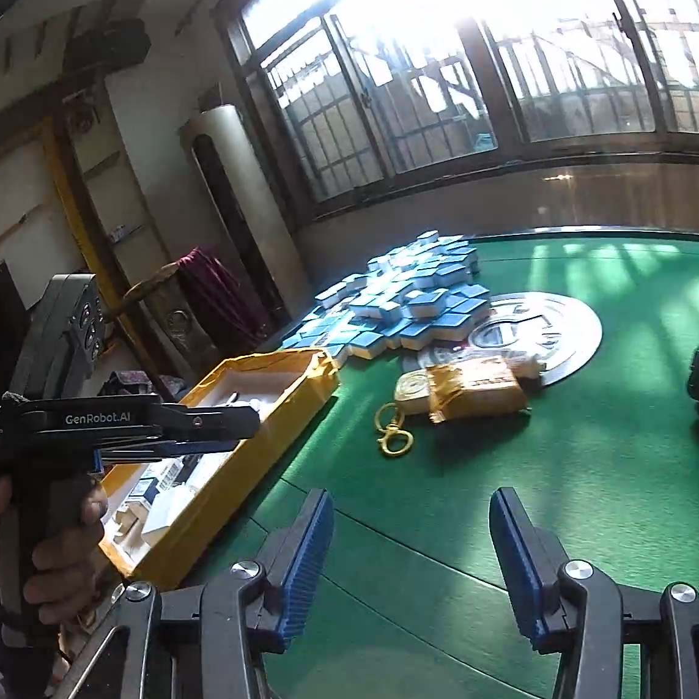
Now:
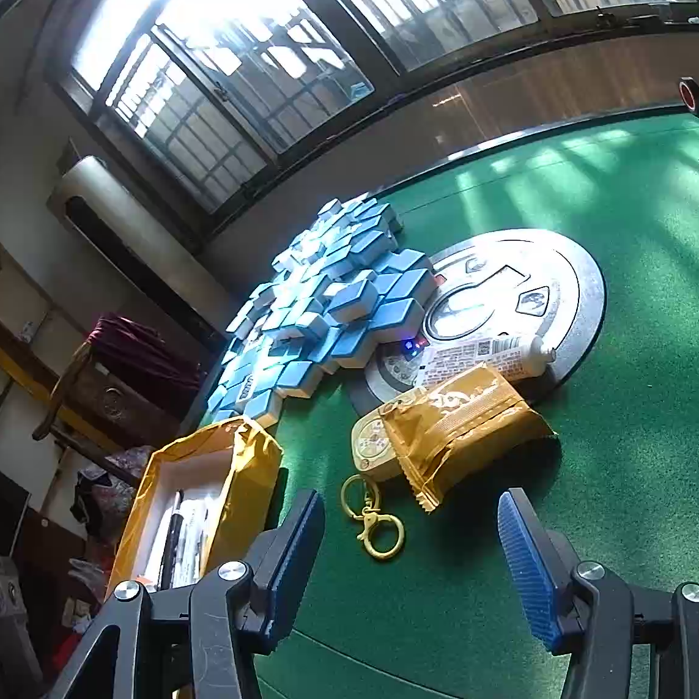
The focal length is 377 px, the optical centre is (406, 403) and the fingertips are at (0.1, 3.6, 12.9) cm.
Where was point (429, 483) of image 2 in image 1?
[442, 407]
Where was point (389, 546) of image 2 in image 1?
[398, 448]
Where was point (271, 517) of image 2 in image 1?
[314, 421]
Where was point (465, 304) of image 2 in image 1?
[503, 330]
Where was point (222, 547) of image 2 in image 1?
[268, 432]
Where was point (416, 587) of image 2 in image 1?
[409, 474]
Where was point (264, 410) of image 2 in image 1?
[334, 355]
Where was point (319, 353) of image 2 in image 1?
[390, 331]
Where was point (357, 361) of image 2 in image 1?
[416, 344]
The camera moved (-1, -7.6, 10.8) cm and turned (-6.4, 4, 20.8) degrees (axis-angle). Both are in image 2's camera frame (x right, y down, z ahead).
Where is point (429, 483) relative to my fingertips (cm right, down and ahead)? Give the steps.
Same point in image 1: (442, 407)
Lens distortion: small
With the camera's turn undone = (442, 407) rotated by (6.4, -4, -20.8) degrees = (408, 357)
Parallax in y = 357 - 483 = -126 px
Pixels from centre = 357 - 403 = -46 px
Depth = (focal length * move down - pixels from centre * move ahead) / parallax = (377 * (-7.6) - (-46) * 10.8) / (-126) = (-2865.2 - (-496.8)) / (-126) = -2368.4 / (-126) = 18.8 cm
Right of the camera = (x - centre x) * depth / focal length = (429 - 406) * 18.8 / 377 = 1.1 cm
Down from the camera = (y - centre y) * depth / focal length = (483 - 403) * 18.8 / 377 = 4.0 cm
From the fingertips = (right, down, depth) - fingertips = (1.1, 4.0, 18.8) - (0.1, 3.6, 12.9) = (1.0, 0.4, 5.9) cm
Between the fingers? no
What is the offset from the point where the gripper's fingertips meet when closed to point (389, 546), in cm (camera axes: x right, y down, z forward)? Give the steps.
Same point in image 1: (398, 448)
Lens distortion: small
With the camera's turn undone = (398, 448) rotated by (6.4, -4, -20.8) degrees = (381, 411)
Parallax in y = 411 - 546 = -135 px
Pixels from centre = 411 - 403 = 8 px
Depth = (focal length * move down - pixels from centre * move ahead) / parallax = (377 * (-7.6) - 8 * 10.8) / (-135) = (-2865.2 - 86.4) / (-135) = -2951.6 / (-135) = 21.9 cm
Right of the camera: about -1.1 cm
Down from the camera: about 8.8 cm
From the fingertips = (right, down, depth) - fingertips = (-1.1, 8.8, 21.9) - (0.1, 3.6, 12.9) = (-1.2, 5.2, 9.0) cm
Between the fingers? no
